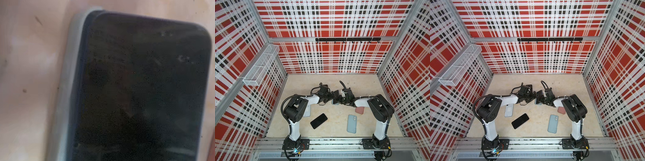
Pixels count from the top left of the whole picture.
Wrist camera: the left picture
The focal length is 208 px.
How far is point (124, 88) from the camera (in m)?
0.11
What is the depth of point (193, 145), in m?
0.12
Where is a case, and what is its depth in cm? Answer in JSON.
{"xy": [63, 105], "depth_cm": 11.9}
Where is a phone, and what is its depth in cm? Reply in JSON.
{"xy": [137, 105], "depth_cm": 11.4}
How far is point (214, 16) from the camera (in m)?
0.25
